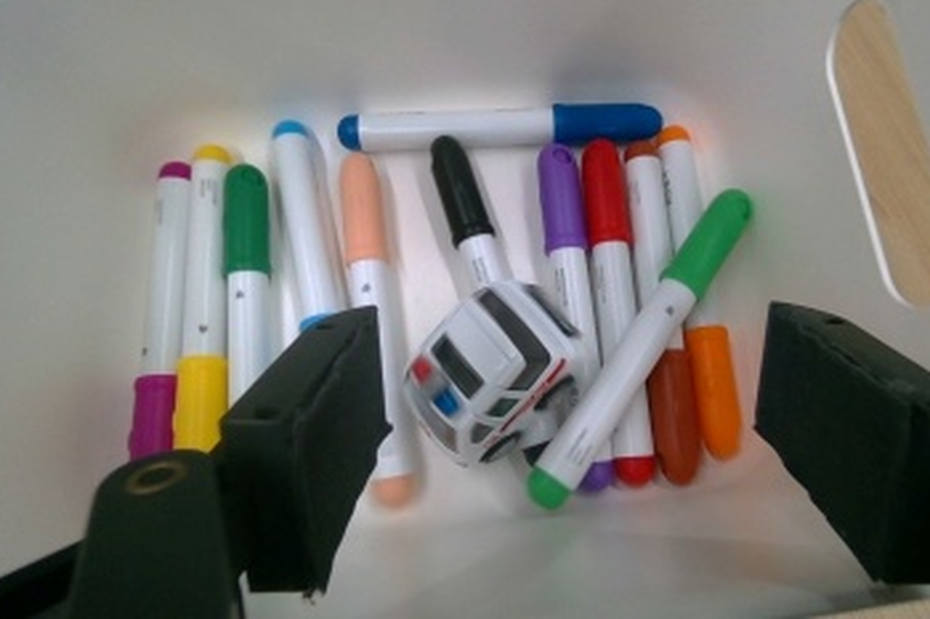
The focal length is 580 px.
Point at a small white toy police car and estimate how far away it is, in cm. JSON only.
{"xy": [492, 370], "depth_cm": 18.0}
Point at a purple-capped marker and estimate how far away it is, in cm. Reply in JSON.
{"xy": [559, 187], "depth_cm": 23.1}
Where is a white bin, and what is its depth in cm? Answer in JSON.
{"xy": [123, 73], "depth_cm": 20.2}
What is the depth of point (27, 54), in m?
0.176
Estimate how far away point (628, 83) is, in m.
0.241
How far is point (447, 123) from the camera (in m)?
0.243
